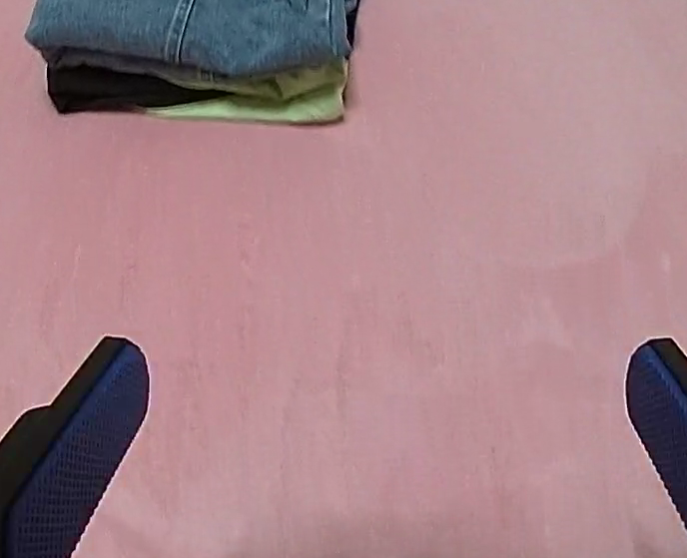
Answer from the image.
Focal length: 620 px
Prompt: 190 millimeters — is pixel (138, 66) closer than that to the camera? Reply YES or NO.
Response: NO.

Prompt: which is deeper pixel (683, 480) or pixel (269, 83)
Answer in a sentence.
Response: Comparing pixel (683, 480) with pixel (269, 83), the object at greater depth is pixel (269, 83).

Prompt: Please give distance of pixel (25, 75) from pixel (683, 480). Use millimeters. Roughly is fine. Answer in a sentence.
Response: The actual distance between pixel (25, 75) and pixel (683, 480) is close to 593 millimeters.

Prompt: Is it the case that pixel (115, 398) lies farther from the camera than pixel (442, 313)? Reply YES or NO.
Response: NO.

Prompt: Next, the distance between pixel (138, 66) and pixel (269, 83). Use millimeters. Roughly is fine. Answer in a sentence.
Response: Between pixel (138, 66) and pixel (269, 83), the distance is 112 millimeters.

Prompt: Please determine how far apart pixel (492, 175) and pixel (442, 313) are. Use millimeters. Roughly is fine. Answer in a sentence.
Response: Pixel (492, 175) and pixel (442, 313) sit about 131 millimeters from each other.

